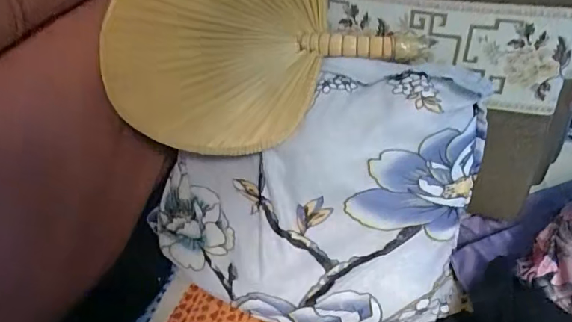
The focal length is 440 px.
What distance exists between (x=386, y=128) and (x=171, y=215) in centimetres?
29.1

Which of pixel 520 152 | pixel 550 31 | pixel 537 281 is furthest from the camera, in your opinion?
pixel 520 152

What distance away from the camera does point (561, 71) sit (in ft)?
1.576

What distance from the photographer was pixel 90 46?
588 mm

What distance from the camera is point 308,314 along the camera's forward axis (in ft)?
1.543

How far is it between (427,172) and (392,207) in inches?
2.17

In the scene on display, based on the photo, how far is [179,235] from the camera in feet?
1.806

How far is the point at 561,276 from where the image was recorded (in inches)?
16.54

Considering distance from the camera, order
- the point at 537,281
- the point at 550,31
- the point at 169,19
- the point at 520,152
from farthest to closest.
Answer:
the point at 169,19 → the point at 520,152 → the point at 550,31 → the point at 537,281

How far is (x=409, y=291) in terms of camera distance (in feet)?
1.506

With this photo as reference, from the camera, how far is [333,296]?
1.522ft

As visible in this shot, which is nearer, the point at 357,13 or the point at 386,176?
the point at 386,176

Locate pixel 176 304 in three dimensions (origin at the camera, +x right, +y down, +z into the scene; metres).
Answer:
(-0.136, 0.181, 0.556)

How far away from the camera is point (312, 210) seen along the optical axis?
0.491 m

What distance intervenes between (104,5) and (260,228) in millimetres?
361

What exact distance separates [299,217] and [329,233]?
0.039 metres

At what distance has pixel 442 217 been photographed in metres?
0.483

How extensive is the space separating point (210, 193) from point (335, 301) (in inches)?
7.92

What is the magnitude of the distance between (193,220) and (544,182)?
1.621 feet

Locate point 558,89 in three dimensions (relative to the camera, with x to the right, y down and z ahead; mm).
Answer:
(321, -85, 492)

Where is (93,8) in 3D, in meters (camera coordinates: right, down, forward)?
(-0.241, -0.191, 0.604)

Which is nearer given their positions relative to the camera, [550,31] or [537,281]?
[537,281]
